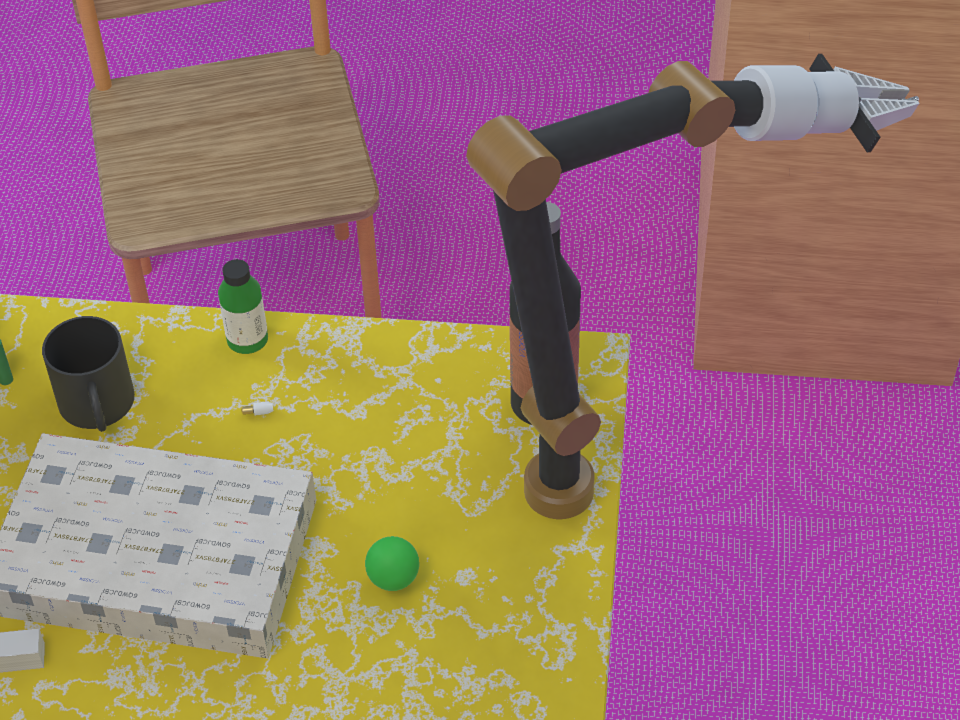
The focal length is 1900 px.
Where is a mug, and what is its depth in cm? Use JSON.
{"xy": [95, 388], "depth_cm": 207.3}
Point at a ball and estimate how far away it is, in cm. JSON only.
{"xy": [392, 563], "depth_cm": 195.1}
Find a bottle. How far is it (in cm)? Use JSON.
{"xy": [242, 308], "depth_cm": 214.9}
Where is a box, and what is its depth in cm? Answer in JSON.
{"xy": [154, 544], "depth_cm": 197.1}
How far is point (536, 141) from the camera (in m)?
1.636
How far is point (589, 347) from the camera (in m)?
2.205
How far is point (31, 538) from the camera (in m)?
1.978
